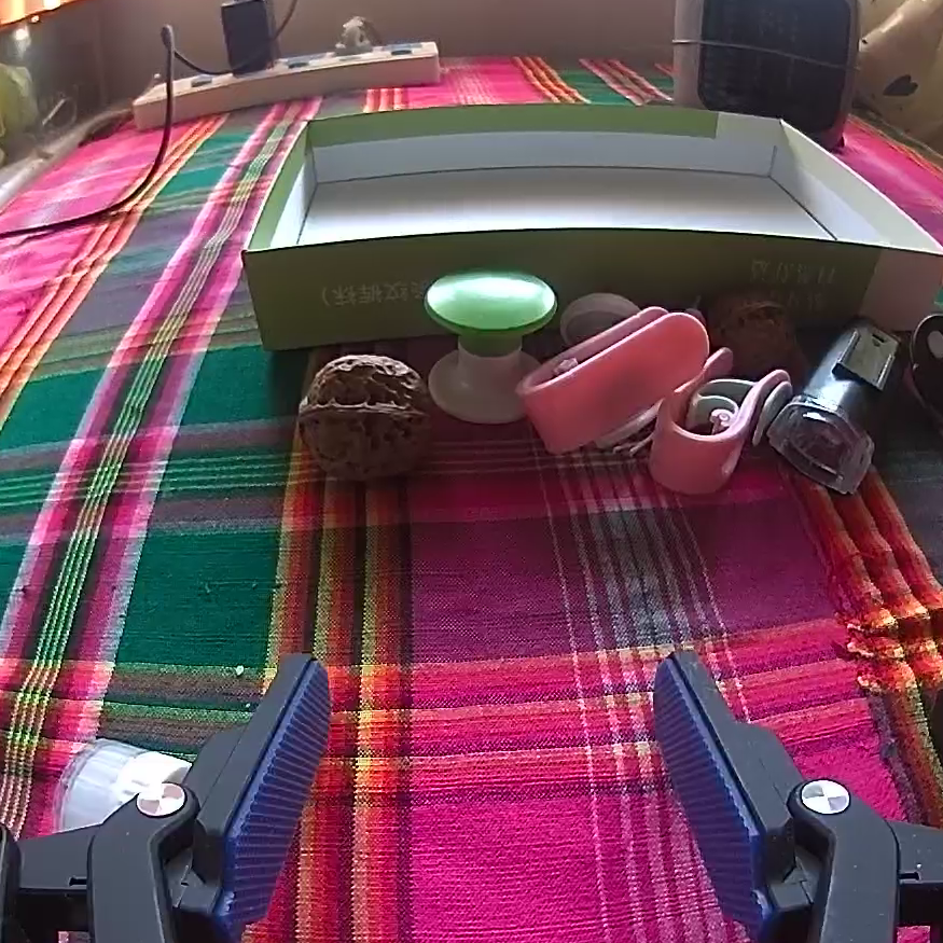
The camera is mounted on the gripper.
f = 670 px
1. Can you tell how far the walnut @ (369, 405) is from the camera?
5.7 in
2. What's the depth of the box @ (662, 206) in this frame?
10.5 in
3. Width of the walnut @ (369, 405) please.
1.2 in
